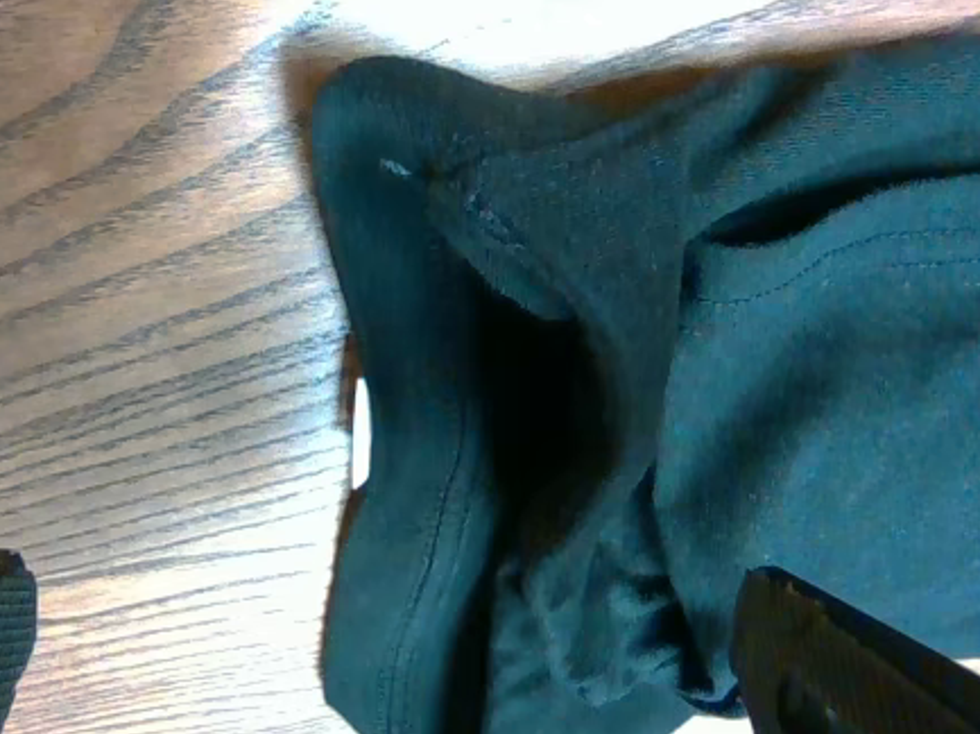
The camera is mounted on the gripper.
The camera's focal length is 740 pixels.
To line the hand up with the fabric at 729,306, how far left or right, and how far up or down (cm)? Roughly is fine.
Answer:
right: 7, up: 1
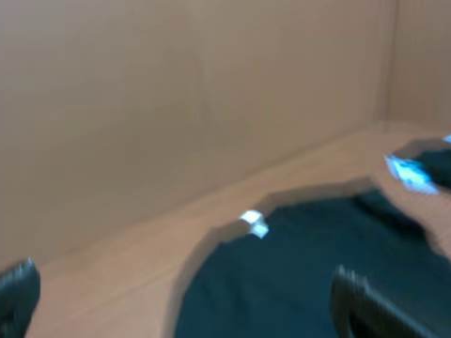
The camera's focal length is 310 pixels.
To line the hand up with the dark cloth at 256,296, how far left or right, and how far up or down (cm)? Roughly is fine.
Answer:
right: 11, down: 31
